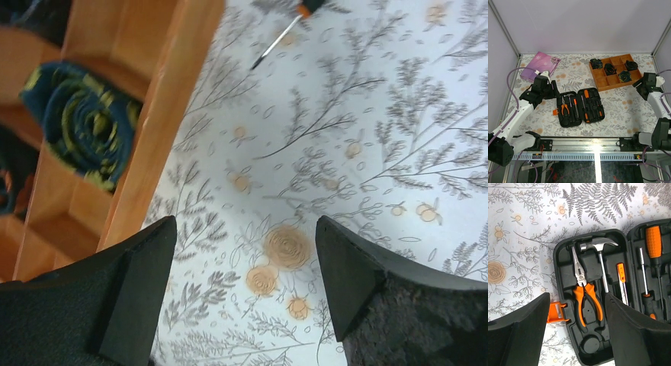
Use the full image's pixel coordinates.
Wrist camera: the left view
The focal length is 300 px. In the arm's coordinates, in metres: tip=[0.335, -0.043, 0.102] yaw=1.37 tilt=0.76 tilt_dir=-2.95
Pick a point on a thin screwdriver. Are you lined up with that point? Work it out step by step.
Thin screwdriver: at (284, 32)
Going straight down, the gripper lands at: (288, 188)
Gap right in the picture ≈ -0.005 m
Gap up in the picture ≈ 0.117 m
Picture right, in the arm's axes = (cos(yaw), sin(yaw)) = (cos(1.37), sin(1.37)) = (0.199, 0.980)
Picture up, in the arm's axes = (-sin(yaw), cos(yaw)) = (-0.980, 0.199)
Move = gap right × picture right + gap up × picture up = -0.005 × (0.199, 0.980) + 0.117 × (-0.980, 0.199) = (-0.116, 0.018) m
Goal = tip + move = (0.335, -0.043) + (-0.116, 0.018) = (0.219, -0.025) m
Distance to move = √((-0.116)² + 0.018²) = 0.117 m
Lined up (within 0.02 m)? 0.117 ≥ 0.02, so no
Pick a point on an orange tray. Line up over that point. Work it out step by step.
Orange tray: at (164, 114)
Going straight down, the gripper lands at: (288, 188)
Gap right in the picture ≈ -0.092 m
Gap up in the picture ≈ 0.059 m
Picture right, in the arm's axes = (cos(yaw), sin(yaw)) = (cos(1.37), sin(1.37)) = (0.199, 0.980)
Picture up, in the arm's axes = (-sin(yaw), cos(yaw)) = (-0.980, 0.199)
Move = gap right × picture right + gap up × picture up = -0.092 × (0.199, 0.980) + 0.059 × (-0.980, 0.199) = (-0.076, -0.078) m
Goal = tip + move = (0.335, -0.043) + (-0.076, -0.078) = (0.259, -0.121) m
Distance to move = √((-0.076)² + (-0.078)²) = 0.109 m
Already lined up (within 0.02 m)? 0.109 ≥ 0.02, so no
